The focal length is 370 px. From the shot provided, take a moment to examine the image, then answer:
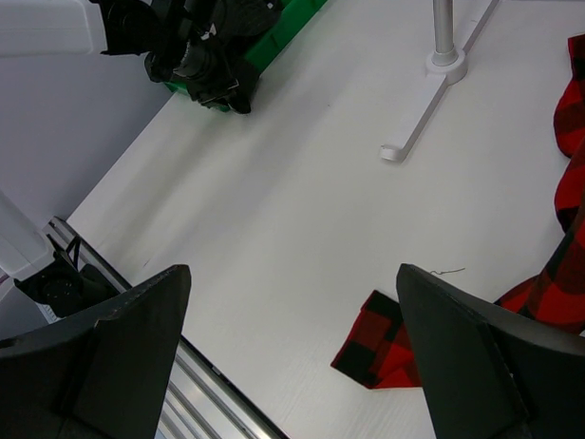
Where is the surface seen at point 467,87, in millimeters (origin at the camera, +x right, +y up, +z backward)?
(253, 190, -532)

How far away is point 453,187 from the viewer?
46.6cm

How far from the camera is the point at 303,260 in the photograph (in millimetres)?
502

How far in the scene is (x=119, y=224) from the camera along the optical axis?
701mm

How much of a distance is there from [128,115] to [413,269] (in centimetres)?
85.4

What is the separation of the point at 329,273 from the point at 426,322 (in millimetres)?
364

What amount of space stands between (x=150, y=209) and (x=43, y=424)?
655mm

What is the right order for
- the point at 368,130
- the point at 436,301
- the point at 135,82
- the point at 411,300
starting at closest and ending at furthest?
the point at 436,301 → the point at 411,300 → the point at 368,130 → the point at 135,82

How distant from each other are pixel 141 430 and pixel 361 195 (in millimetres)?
443

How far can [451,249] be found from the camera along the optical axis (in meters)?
0.430

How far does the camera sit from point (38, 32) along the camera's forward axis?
38.2 centimetres

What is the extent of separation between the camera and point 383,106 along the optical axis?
0.578 metres

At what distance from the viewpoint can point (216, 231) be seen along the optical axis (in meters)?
0.592

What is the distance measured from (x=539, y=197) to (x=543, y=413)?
0.433 meters

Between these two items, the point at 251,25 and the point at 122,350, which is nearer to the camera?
the point at 122,350

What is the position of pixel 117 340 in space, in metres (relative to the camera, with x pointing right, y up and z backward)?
(-0.043, -0.030, -0.091)

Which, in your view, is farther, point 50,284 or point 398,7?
point 398,7

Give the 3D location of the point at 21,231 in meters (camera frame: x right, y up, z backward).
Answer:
(-0.343, -0.015, -0.468)

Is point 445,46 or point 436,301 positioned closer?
point 436,301

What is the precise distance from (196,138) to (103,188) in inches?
9.20

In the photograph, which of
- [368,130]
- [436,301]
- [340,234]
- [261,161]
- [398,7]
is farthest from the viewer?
[398,7]

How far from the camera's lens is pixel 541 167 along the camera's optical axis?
0.434 m

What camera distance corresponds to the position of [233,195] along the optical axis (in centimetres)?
61.5
